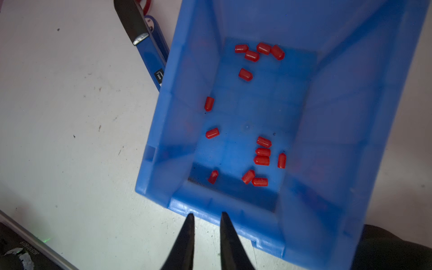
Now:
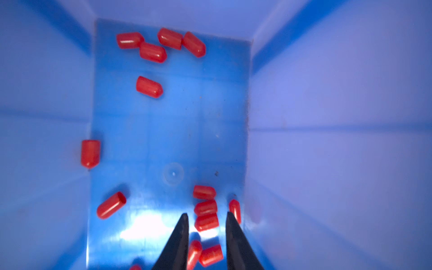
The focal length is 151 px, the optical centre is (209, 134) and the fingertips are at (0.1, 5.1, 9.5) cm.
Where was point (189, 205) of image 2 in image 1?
[253, 147]
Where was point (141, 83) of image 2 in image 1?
[242, 71]
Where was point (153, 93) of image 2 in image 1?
[247, 78]
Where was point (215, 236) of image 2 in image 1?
[265, 171]
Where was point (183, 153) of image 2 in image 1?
[255, 116]
